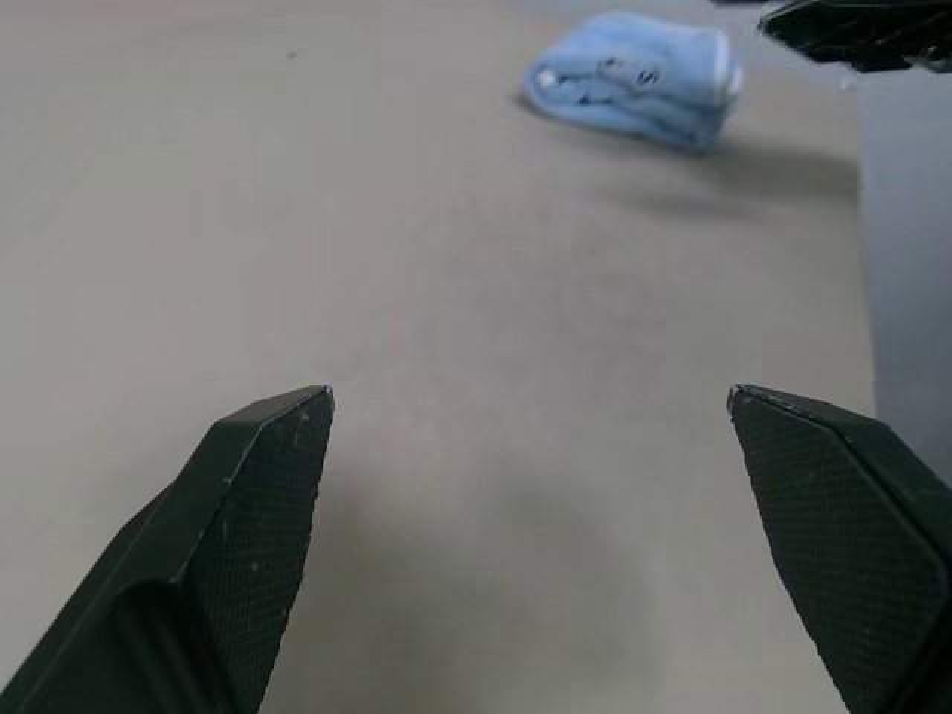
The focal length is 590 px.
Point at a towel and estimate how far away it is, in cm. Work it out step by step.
Pixel: (629, 73)
Edges: (546, 51), (738, 99)
Apparent span = √((738 - 546)² + (99 - 51)²) = 198 px
Actual span ≈ 13.0 cm
Depth = focal length · actual span / apparent span = 590 · 13.0 / 198 = 38.7 cm
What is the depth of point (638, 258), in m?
0.287
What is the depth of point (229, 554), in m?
0.064
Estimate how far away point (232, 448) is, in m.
0.071
